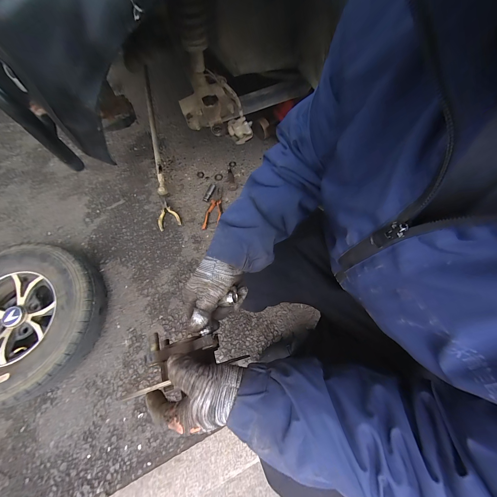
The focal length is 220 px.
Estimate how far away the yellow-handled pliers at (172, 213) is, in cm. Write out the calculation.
Edges: (163, 198), (163, 231)
Actual size parallel to the image plane ≈ 12.8 cm
Apparent size = 231 − 198 = 33 px
Distance from the camera = focal length × actual size ÷ apparent size = 220 × 12.8 ÷ 33 = 85.3 cm
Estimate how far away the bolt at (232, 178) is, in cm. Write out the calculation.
Edges: (229, 168), (234, 190)
Actual size parallel to the image plane ≈ 9.6 cm
Apparent size = √((234 − 229)² + (190 − 168)²) = 23 px
Distance from the camera = focal length × actual size ÷ apparent size = 220 × 9.6 ÷ 23 = 91.8 cm
